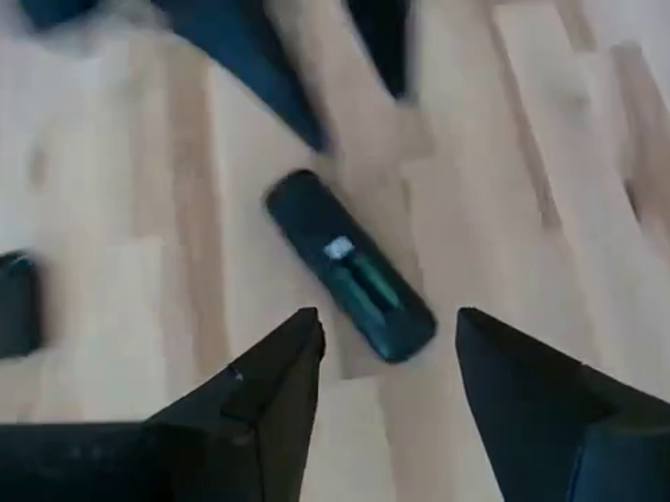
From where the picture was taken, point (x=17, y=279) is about 0.31 metres away.
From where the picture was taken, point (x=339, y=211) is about 0.29 metres away.
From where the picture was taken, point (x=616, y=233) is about 0.27 metres away.
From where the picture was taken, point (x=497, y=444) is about 0.08 metres away.
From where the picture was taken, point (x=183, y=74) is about 0.35 metres away.
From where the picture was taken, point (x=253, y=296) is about 0.29 metres away.
